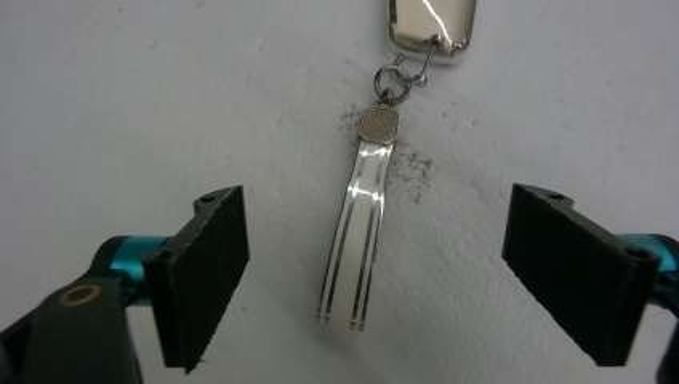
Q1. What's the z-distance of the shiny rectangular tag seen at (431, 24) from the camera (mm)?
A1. 152 millimetres

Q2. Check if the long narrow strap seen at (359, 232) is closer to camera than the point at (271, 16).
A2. Yes

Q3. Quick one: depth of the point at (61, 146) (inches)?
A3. 6.4 inches

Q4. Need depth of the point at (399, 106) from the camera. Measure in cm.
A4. 15.5 centimetres

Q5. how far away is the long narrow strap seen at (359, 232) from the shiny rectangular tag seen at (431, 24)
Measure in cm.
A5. 9.6 centimetres

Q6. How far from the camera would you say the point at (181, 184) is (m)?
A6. 0.154 metres

